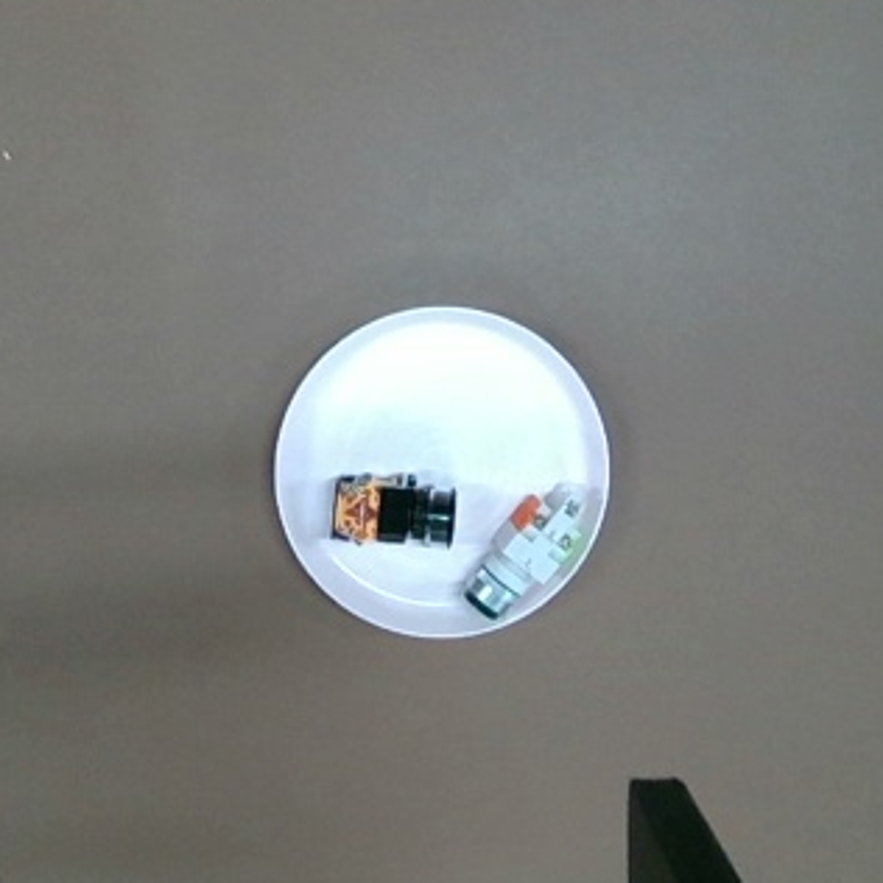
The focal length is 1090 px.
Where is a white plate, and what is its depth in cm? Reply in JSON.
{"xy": [459, 398], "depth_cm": 60.6}
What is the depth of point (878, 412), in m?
0.611
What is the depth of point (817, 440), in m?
0.612
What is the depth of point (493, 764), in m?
0.628
